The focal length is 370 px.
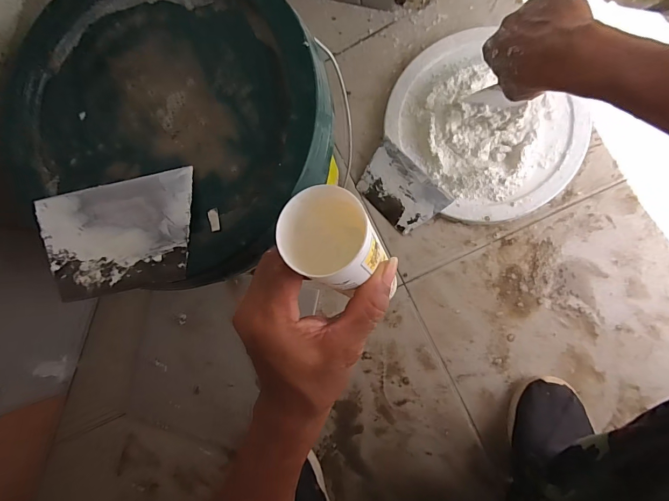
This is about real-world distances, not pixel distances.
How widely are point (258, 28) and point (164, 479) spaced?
723 mm

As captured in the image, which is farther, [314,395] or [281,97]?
[281,97]

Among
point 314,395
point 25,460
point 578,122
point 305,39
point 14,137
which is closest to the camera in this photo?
point 314,395

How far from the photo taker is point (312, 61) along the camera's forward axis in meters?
0.31

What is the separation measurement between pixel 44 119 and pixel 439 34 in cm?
57.8

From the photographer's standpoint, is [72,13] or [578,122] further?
[578,122]

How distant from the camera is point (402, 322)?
61.8cm

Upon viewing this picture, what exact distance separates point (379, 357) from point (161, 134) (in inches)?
18.00

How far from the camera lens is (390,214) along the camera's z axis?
62.3 cm

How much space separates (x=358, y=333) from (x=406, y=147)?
0.45 metres

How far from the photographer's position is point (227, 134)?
0.33 m

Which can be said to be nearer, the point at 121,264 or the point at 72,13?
the point at 121,264

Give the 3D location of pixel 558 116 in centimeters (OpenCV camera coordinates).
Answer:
(34.6, -20.7, 58.0)

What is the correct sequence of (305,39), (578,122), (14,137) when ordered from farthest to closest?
(578,122) > (14,137) > (305,39)

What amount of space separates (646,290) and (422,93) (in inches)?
18.16

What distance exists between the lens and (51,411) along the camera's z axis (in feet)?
2.27

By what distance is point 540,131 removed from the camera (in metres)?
0.59

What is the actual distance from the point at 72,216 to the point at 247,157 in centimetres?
16.6

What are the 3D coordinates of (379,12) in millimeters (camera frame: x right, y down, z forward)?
(78, -415, 654)

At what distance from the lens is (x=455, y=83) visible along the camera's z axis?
1.927 ft

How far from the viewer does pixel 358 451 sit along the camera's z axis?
62.3 cm

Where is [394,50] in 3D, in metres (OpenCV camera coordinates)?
(0.102, -0.342, 0.642)

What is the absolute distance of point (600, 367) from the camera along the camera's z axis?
22.69 inches
